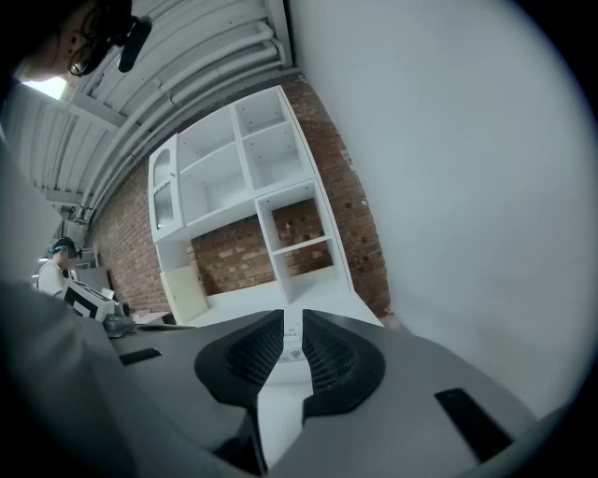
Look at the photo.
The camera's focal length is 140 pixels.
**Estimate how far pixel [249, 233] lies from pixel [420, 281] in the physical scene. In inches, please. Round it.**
38 in or so.

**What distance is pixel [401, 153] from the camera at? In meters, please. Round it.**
Roughly 0.41 m from the viewpoint.

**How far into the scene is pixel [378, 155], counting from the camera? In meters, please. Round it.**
0.54 m.

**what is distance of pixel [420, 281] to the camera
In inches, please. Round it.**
It's about 20 in away.

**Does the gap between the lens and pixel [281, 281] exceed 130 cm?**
No.

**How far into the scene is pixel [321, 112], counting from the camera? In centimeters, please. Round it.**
About 83 cm.

